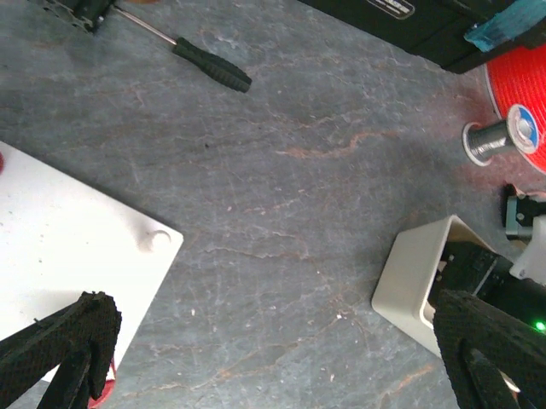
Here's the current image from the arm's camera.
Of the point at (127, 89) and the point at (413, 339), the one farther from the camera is the point at (413, 339).
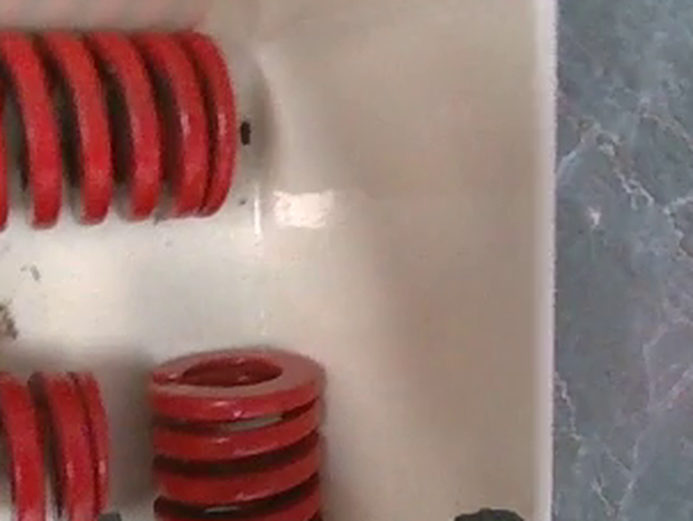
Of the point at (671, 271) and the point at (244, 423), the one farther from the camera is the point at (671, 271).
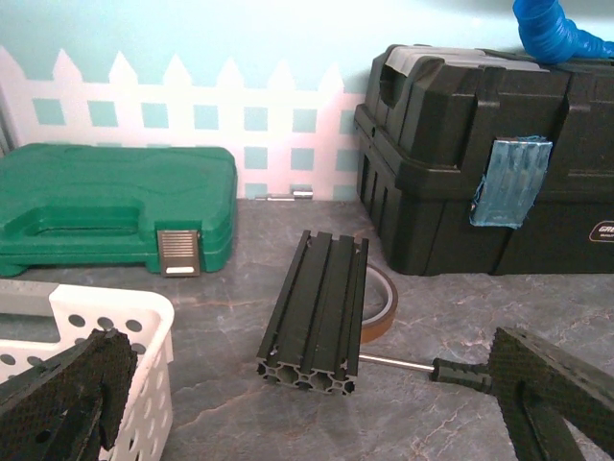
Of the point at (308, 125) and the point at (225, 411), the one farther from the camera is the point at (308, 125).
